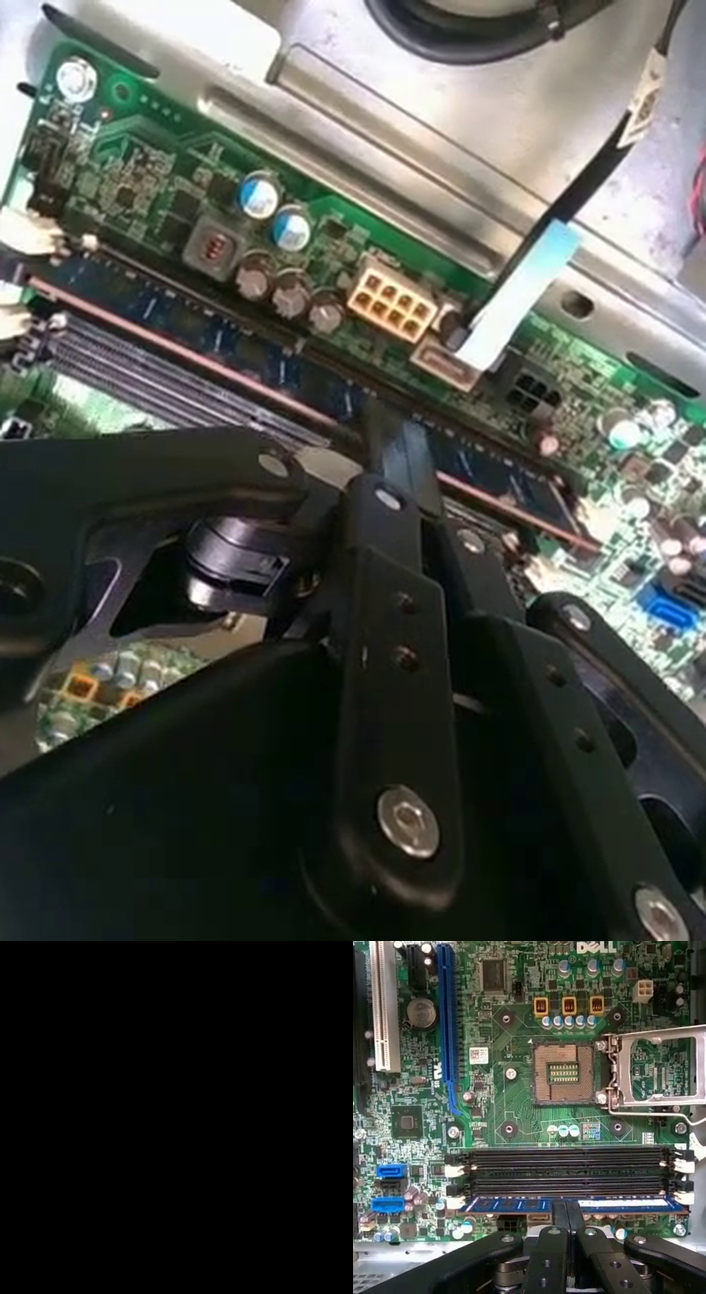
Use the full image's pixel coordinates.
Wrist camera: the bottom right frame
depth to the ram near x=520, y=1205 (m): 0.19
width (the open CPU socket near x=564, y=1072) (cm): 4
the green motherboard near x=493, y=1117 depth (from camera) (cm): 20
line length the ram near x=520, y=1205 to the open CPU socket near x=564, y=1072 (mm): 93
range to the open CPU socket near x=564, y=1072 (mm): 198
